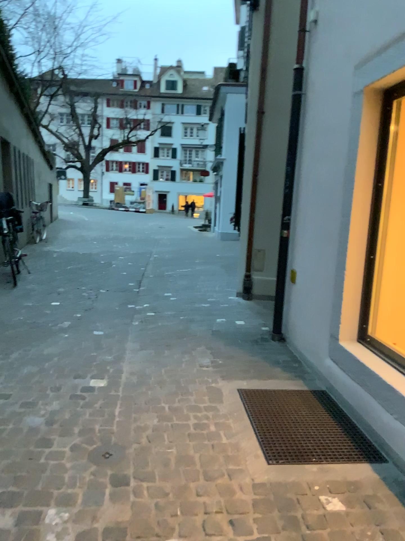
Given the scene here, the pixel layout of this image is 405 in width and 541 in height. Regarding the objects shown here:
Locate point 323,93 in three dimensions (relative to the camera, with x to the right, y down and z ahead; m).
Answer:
(1.01, -1.42, 3.70)

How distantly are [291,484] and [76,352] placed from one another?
2.14 meters

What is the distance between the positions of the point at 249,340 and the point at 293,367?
0.71 meters

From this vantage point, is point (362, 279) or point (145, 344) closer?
point (362, 279)

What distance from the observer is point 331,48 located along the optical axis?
135 inches

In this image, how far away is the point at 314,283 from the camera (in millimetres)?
3590

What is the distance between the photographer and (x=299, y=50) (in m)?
4.22

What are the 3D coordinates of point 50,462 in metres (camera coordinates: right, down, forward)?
(-0.72, 0.95, 2.13)

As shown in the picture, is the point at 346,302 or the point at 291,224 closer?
the point at 346,302

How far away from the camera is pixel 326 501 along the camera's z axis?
1988 mm

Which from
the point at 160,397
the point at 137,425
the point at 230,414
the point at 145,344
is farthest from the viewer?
the point at 145,344

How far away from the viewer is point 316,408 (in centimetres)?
293

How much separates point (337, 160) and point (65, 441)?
2.56 meters

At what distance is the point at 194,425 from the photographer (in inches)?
103

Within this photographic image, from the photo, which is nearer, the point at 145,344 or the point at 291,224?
the point at 145,344

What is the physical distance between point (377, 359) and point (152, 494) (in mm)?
1520

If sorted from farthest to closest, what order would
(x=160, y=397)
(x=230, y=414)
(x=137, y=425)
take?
(x=160, y=397) > (x=230, y=414) > (x=137, y=425)

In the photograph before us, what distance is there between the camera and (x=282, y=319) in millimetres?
4371

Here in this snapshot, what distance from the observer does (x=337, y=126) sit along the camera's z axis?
128 inches

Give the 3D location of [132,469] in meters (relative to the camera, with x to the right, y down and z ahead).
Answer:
(-0.33, 0.98, 2.14)

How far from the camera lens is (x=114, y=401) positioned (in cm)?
283

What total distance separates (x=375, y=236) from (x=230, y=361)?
1.55 metres

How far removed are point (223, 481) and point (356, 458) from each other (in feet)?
2.47
